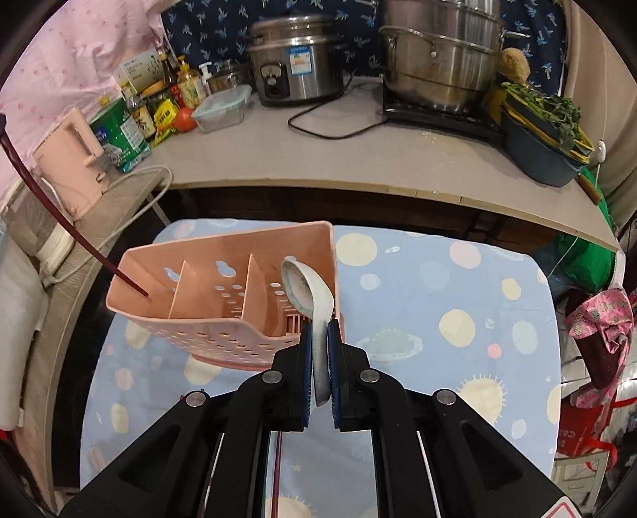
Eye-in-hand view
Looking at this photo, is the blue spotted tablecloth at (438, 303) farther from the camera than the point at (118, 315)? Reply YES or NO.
NO
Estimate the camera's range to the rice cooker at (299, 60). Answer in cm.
42.5cm
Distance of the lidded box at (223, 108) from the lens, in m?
0.470m
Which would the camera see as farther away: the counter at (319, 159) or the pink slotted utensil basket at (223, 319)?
the counter
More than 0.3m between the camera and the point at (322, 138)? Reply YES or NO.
YES
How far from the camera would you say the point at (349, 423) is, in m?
0.062m
